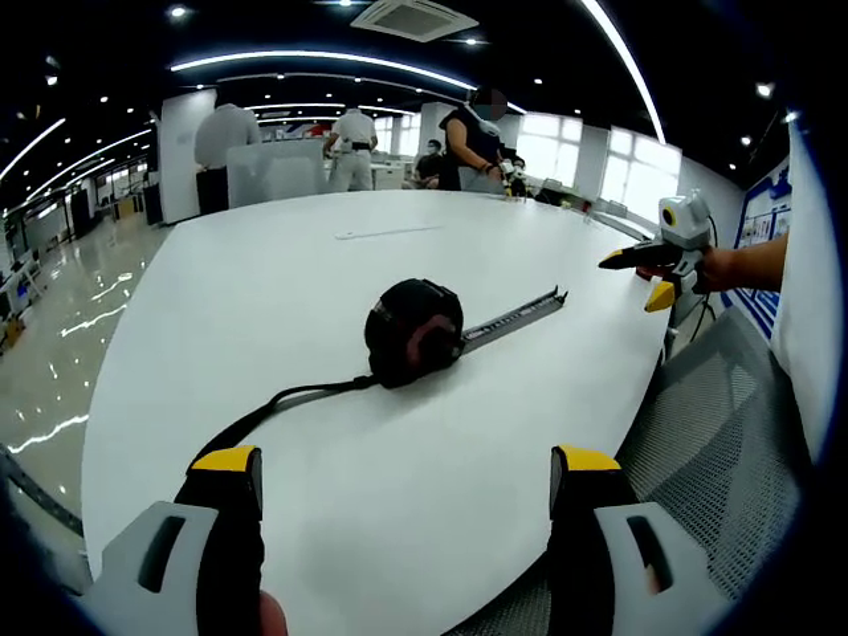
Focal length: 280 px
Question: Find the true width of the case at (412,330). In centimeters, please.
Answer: About 8.4 centimeters.

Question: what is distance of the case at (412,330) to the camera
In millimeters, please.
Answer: About 207 millimeters.

